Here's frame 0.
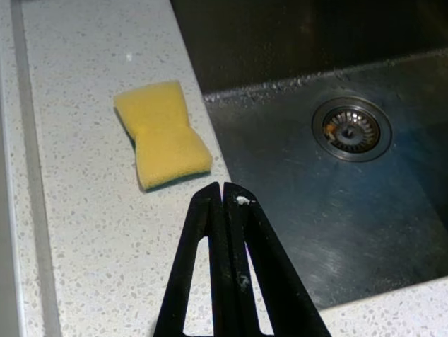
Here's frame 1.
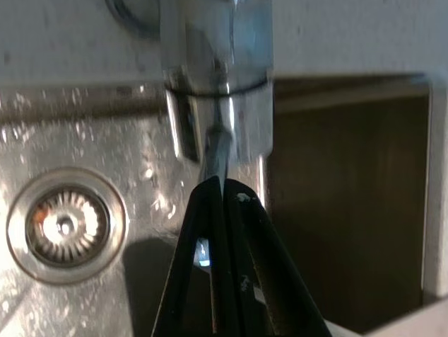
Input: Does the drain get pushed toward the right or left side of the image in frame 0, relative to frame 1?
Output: right
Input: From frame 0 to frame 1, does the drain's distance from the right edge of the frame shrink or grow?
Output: grow
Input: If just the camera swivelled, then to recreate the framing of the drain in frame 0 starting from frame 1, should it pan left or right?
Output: left
